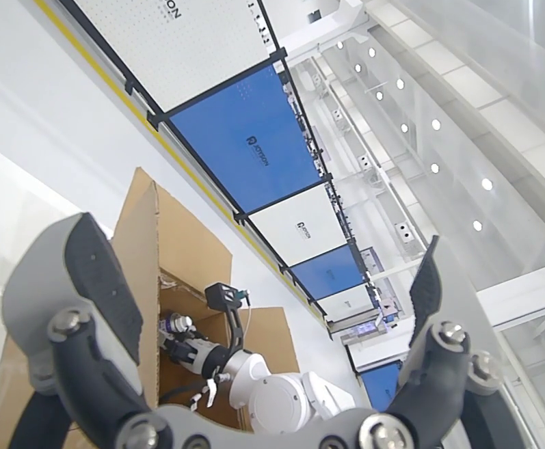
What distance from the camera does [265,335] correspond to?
597 mm

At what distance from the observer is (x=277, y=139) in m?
2.963

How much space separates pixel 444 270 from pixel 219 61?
8.383 ft

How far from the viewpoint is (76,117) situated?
1.722m

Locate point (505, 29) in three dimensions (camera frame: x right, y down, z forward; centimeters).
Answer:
(379.4, -319.2, 511.3)

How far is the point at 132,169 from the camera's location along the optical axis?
81.24 inches

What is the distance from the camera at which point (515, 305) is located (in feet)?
17.820

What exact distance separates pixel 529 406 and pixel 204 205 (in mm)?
7178

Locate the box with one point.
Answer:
(175, 245)

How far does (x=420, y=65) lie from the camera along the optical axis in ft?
22.201

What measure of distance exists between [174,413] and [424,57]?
7.705 metres

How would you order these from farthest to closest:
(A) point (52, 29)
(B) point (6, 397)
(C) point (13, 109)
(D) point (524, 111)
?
1. (D) point (524, 111)
2. (A) point (52, 29)
3. (C) point (13, 109)
4. (B) point (6, 397)

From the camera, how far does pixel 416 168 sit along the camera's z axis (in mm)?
7824

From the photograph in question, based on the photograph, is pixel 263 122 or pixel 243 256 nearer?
pixel 263 122

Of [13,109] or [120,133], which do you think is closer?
[13,109]

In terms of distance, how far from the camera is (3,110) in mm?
1294

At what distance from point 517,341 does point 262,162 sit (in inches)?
264.77

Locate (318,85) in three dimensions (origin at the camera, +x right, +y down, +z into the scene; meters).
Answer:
(1.163, -3.521, 8.233)
